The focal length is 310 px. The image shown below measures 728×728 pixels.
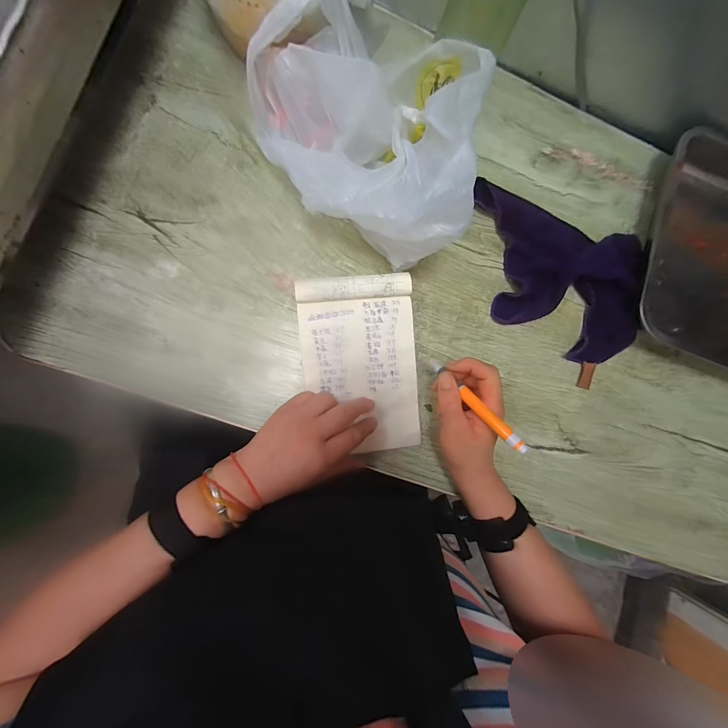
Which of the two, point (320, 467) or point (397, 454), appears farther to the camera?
point (397, 454)

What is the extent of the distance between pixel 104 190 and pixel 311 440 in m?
0.35

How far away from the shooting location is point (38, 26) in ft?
0.76

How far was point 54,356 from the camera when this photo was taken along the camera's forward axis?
320 mm

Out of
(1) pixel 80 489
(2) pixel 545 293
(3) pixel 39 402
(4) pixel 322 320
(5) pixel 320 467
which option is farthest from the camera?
(1) pixel 80 489

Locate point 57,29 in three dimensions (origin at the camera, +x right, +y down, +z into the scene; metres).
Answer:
(-0.245, -0.267, 0.246)

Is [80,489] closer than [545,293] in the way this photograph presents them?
No

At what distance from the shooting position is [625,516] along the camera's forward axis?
1.340ft

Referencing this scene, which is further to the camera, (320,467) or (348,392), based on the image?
(348,392)

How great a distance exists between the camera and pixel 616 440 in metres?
0.41

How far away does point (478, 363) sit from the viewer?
303 mm

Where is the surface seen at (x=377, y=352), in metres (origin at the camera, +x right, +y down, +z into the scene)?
(0.015, -0.013, 0.355)

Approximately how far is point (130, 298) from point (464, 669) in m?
0.42

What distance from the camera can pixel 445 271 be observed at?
1.269ft

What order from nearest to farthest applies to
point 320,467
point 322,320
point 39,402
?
point 320,467 < point 322,320 < point 39,402

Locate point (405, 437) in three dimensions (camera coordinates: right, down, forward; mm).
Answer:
(49, 86, 362)

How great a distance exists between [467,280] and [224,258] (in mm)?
293

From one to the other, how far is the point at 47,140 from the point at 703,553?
2.885 feet

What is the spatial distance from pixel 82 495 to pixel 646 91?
6.600 ft

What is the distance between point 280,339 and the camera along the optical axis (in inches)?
14.01

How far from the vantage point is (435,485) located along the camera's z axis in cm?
37.2

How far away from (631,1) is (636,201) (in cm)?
21.8

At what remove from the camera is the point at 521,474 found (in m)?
0.39
